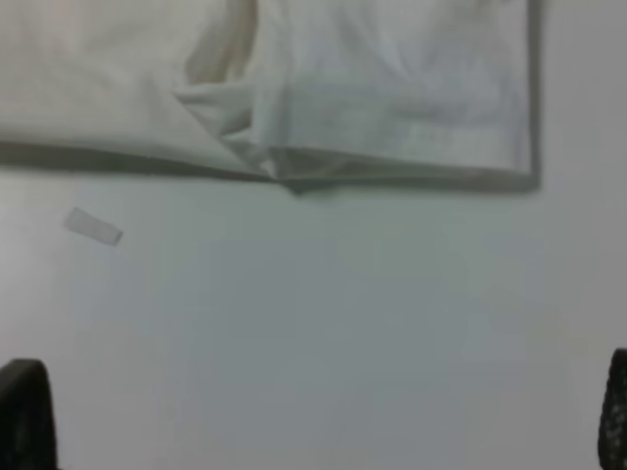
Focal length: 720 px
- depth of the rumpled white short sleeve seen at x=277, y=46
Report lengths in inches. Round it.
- 14 inches
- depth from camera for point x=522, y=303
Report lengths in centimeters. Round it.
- 38 centimeters
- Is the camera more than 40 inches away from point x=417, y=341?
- no
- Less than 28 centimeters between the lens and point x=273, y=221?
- no
